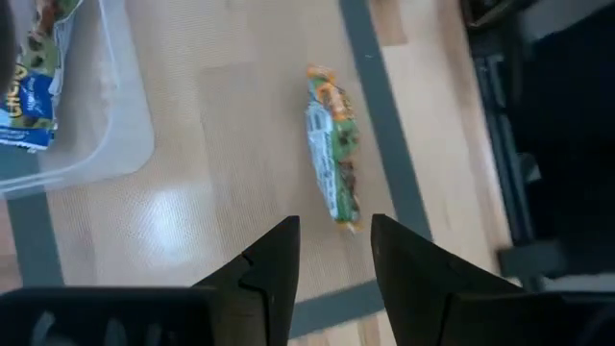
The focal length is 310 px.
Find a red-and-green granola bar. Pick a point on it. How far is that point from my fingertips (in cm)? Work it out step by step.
Where the fingertips would meet: pixel (338, 230), depth: about 11.0 cm
Red-and-green granola bar: pixel (334, 158), depth: about 23.3 cm
Forward = object depth - fingertip depth = 23.3 - 11.0 = 12.3 cm
Right of the fingertips: about 0.8 cm
Down from the fingertips: about -3.3 cm
Total distance = sqrt(forward^2 + right^2 + down^2) = sqrt(12.3^2 + 0.8^2 + (-3.3)^2) = 12.8 cm
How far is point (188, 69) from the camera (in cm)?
24.8
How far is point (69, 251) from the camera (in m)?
0.22
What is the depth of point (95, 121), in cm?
23.4
